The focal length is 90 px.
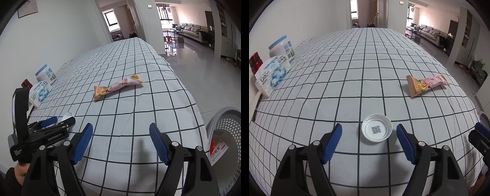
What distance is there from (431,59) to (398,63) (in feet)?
0.564

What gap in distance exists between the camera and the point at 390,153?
0.105 metres

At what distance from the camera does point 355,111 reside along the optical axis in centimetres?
14.5

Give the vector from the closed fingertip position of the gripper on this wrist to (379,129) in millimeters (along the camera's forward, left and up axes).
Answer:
(-6, -15, -5)

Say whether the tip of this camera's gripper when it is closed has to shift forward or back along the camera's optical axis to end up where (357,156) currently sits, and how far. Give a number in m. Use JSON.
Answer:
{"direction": "back", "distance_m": 0.027}

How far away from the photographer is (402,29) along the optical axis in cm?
150.4

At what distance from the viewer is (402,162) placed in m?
0.096

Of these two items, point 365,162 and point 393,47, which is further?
point 393,47

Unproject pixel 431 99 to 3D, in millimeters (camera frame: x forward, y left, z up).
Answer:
(157, -125, 3)

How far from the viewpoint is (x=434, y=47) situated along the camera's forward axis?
2726mm

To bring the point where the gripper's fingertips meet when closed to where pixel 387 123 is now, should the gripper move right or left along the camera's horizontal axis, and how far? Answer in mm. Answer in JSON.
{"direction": "right", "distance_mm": 26}

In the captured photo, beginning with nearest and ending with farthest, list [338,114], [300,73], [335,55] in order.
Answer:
[338,114] → [300,73] → [335,55]

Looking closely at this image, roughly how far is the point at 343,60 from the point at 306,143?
234mm

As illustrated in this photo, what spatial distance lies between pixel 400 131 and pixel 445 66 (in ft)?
9.416

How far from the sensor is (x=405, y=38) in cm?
45.4

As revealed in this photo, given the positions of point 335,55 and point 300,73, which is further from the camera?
point 335,55

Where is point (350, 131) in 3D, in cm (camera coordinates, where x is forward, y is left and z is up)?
(12.5, 2.7, -4.3)

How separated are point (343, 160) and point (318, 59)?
1.038ft

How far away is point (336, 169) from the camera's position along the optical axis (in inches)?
3.54

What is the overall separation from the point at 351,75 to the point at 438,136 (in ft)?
0.699

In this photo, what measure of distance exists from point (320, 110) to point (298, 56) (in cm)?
44.6

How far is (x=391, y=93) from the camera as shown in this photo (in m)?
0.167

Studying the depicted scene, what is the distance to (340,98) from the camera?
0.162m

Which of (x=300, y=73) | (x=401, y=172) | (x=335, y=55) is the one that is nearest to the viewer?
(x=401, y=172)

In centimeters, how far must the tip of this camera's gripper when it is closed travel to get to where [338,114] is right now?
5.3

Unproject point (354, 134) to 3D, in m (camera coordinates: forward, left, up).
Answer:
(0.122, 0.021, -0.047)

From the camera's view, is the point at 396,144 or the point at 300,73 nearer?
the point at 396,144
